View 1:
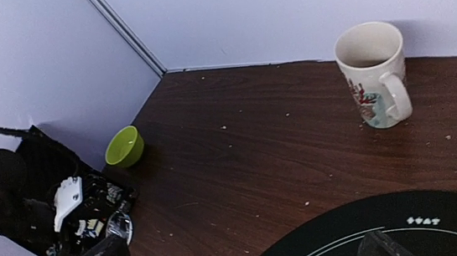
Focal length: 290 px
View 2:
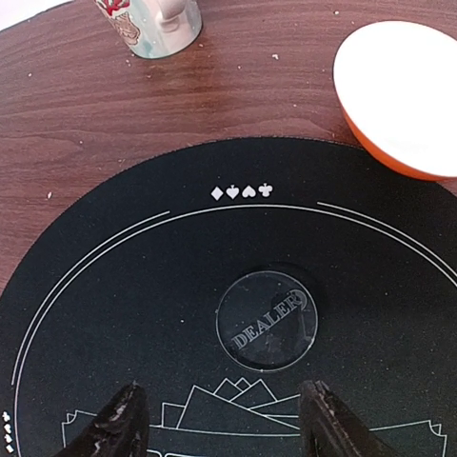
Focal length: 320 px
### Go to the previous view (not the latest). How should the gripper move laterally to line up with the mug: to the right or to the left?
right

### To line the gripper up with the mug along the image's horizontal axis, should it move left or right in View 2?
left

